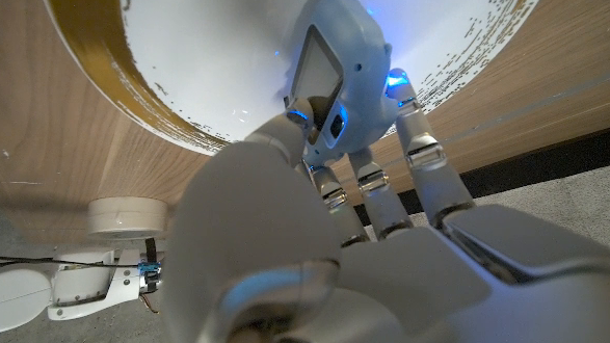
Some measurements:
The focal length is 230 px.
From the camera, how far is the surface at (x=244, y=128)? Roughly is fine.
about 22 cm
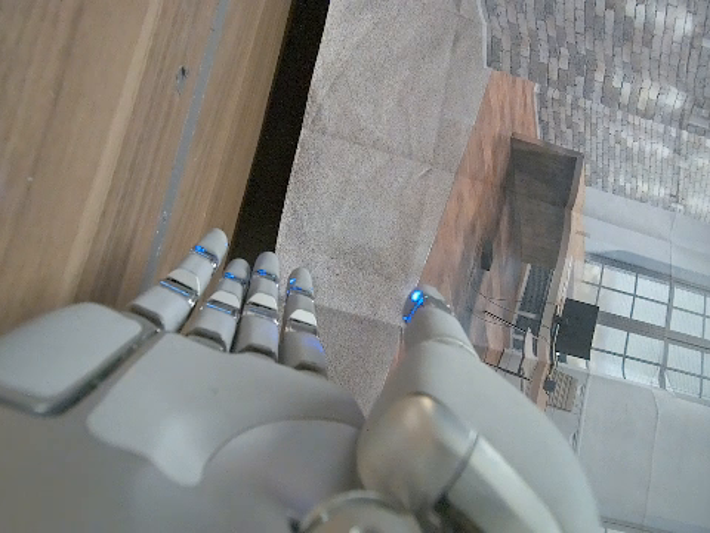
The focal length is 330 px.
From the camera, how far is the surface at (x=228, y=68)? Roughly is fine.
about 28 cm
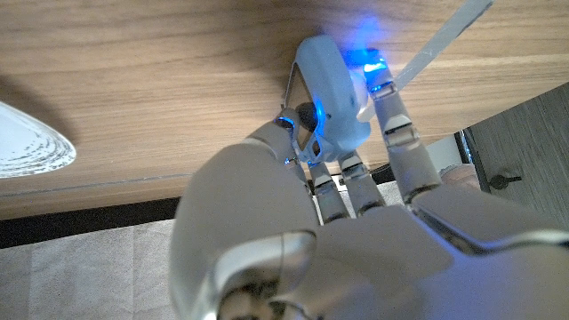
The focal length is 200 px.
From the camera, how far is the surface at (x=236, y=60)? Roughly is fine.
about 12 cm
